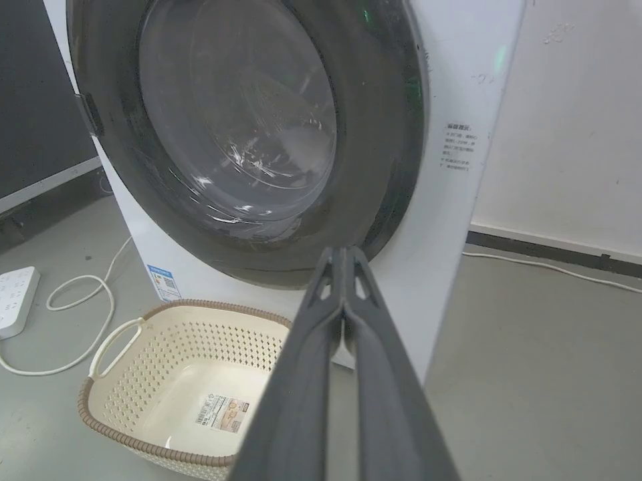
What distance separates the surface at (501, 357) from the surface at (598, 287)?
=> Approximately 39.1 centimetres
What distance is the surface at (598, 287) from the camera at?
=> Approximately 80.6 centimetres
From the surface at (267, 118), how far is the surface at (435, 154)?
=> Approximately 24.4 centimetres
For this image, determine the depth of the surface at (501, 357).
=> Approximately 66.7 centimetres
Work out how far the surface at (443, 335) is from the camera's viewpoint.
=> Approximately 72.7 centimetres
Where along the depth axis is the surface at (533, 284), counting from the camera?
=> Approximately 83.4 centimetres
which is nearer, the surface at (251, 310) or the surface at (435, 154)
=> The surface at (435, 154)
